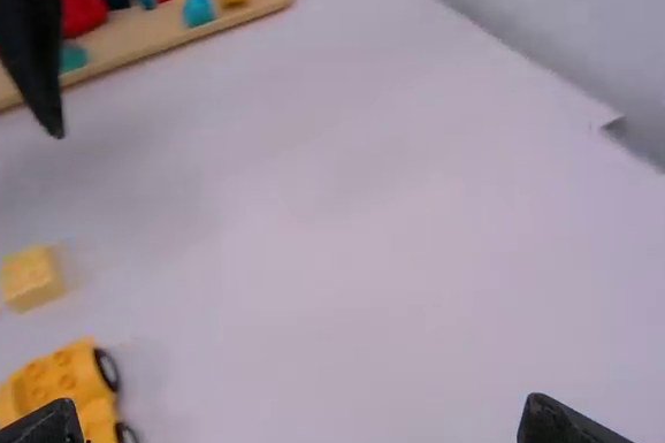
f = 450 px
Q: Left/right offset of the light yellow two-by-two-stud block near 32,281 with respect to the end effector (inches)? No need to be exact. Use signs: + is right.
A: -7
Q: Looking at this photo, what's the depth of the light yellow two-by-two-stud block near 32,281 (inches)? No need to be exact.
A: 12
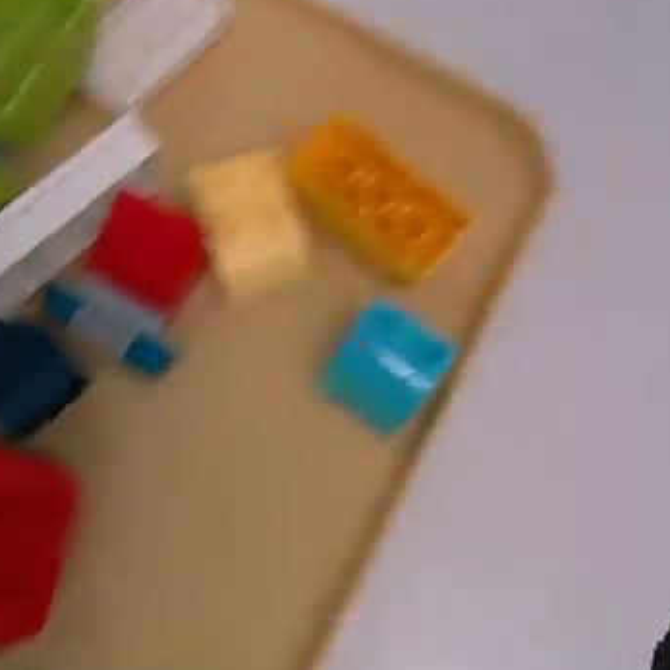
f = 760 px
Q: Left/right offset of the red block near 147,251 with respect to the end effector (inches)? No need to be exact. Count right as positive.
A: -2
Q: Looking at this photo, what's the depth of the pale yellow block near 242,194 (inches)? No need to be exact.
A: 10
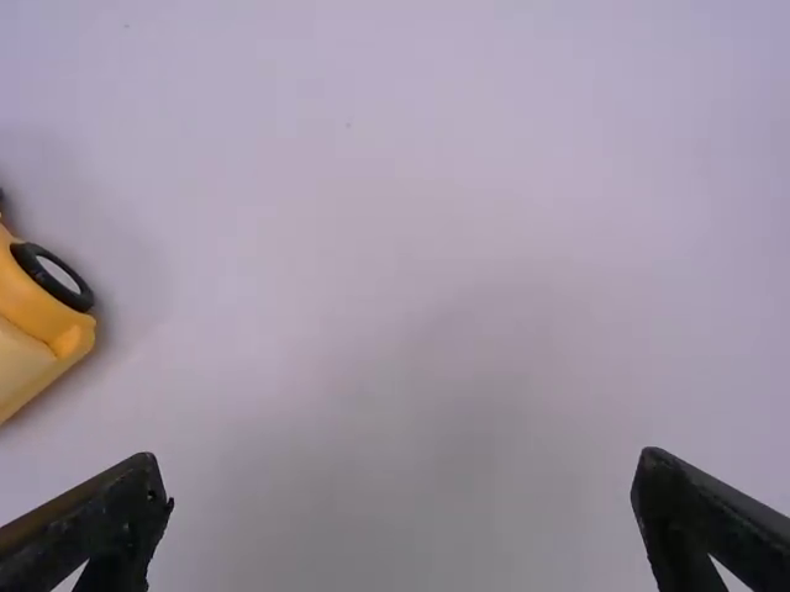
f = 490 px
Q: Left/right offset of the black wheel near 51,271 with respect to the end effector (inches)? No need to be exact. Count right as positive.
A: -4
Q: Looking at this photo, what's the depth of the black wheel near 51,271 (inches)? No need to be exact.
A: 6
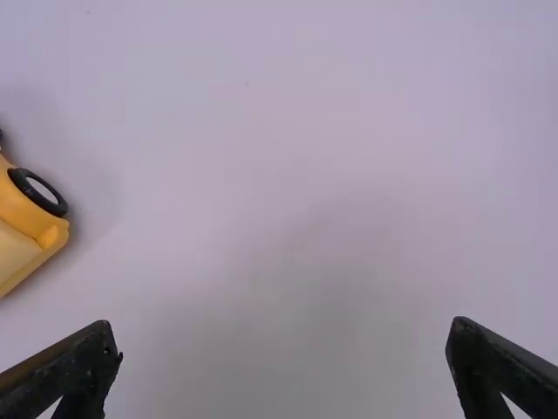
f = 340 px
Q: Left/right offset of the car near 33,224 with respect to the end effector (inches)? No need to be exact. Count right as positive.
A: -4
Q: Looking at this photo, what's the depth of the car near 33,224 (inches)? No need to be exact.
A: 5
